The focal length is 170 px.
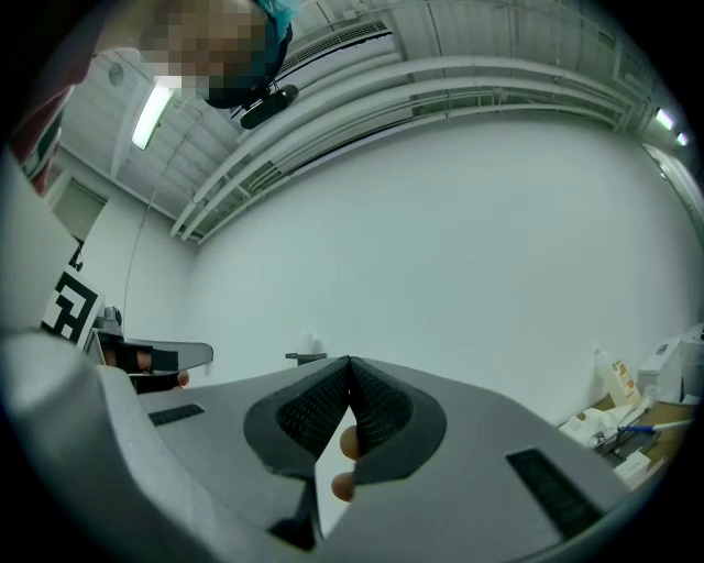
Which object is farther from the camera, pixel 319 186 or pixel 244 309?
pixel 319 186

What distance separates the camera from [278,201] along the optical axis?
1.330 metres

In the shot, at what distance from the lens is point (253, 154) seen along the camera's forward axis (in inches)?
43.58

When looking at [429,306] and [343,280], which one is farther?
[343,280]

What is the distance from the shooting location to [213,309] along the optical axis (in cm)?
119.2

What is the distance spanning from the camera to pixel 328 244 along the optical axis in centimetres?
90.7

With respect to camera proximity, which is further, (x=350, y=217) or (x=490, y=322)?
(x=350, y=217)

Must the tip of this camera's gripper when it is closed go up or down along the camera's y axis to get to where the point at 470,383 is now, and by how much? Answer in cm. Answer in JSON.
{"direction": "down", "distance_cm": 31.4}

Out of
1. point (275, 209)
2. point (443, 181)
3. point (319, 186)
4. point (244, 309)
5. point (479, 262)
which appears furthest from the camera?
point (275, 209)

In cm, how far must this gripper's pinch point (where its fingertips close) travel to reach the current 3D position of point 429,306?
57.7

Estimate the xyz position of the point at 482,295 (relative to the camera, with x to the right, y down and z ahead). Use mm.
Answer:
(483, 68, 530)

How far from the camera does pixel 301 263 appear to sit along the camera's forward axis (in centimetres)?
93.8

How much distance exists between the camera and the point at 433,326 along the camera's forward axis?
0.567 m

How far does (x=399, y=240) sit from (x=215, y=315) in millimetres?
1545

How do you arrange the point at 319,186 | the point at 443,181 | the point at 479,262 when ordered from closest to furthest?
the point at 479,262
the point at 443,181
the point at 319,186

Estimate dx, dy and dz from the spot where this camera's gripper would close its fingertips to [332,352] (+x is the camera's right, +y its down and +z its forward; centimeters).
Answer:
(-8.4, 27.5, 57.6)

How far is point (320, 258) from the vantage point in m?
0.893

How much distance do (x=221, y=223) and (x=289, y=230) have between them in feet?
4.473

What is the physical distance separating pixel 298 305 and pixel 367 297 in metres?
0.379

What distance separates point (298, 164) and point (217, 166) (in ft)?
3.168

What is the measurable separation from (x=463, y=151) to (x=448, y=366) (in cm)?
120.3

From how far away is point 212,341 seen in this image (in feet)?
3.485

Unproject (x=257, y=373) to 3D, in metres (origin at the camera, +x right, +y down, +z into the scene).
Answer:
(-0.545, 0.549, 0.792)

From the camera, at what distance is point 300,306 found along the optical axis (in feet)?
2.735

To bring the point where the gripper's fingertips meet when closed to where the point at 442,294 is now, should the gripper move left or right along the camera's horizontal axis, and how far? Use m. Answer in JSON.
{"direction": "right", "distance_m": 0.350}

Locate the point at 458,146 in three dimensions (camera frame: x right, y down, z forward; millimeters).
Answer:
(681, -851, 808)

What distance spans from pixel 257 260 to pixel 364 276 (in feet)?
2.837
